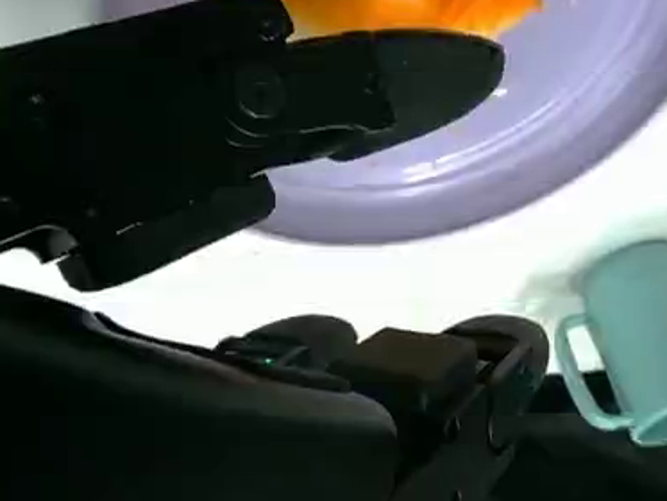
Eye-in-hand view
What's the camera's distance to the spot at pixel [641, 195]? 34.1 centimeters
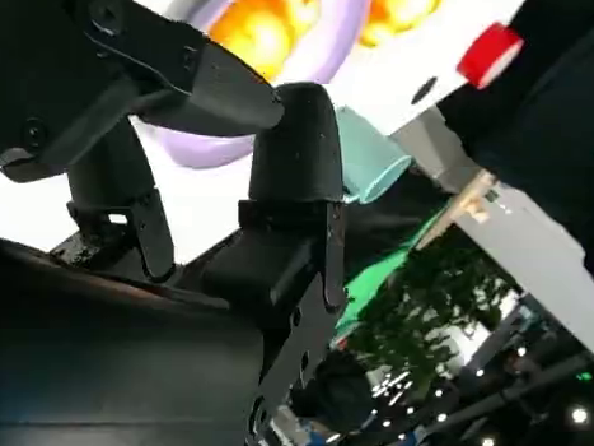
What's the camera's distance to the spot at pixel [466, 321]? 414.5 centimeters
